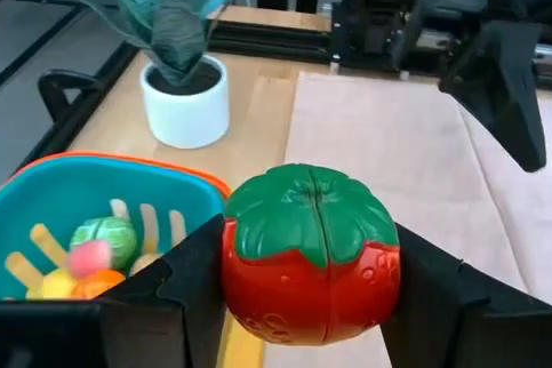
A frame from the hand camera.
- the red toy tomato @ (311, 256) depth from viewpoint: 7 centimeters
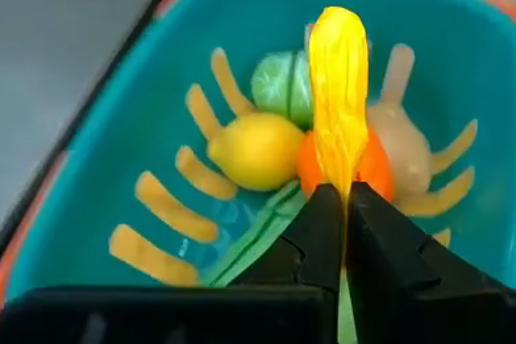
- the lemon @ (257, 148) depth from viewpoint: 22 centimeters
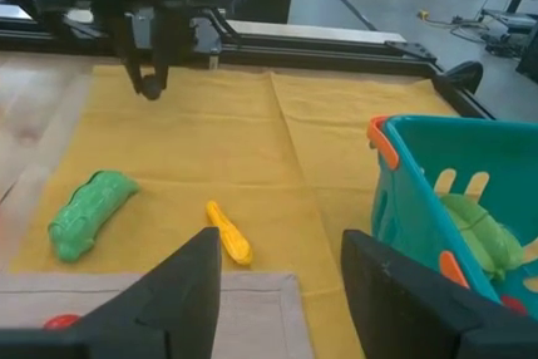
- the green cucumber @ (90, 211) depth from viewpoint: 28 centimeters
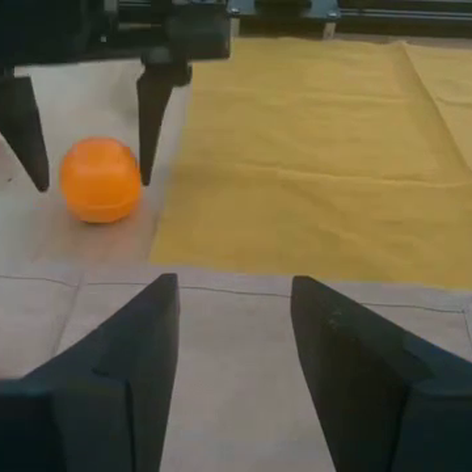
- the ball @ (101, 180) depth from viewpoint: 26 centimeters
